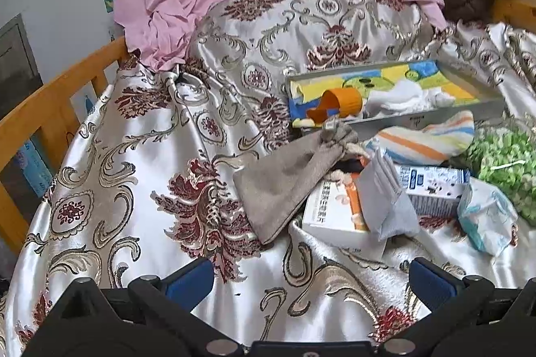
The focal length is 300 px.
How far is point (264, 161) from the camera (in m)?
0.33
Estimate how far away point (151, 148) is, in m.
0.34
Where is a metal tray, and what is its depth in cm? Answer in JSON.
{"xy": [441, 111], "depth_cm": 41.3}
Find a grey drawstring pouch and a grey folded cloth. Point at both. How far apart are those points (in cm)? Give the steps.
Grey drawstring pouch: at (285, 175), depth ≈ 30.5 cm
Grey folded cloth: at (382, 191), depth ≈ 26.4 cm
Gap across the image ≈ 9.0 cm
Depth gap = 30.5 - 26.4 = 4.1 cm
Distance = √(gap across the image² + depth gap²) = √(9.0² + 4.1²) = 9.9 cm
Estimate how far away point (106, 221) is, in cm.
24.6
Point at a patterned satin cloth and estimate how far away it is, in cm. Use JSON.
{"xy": [118, 159], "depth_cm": 31.1}
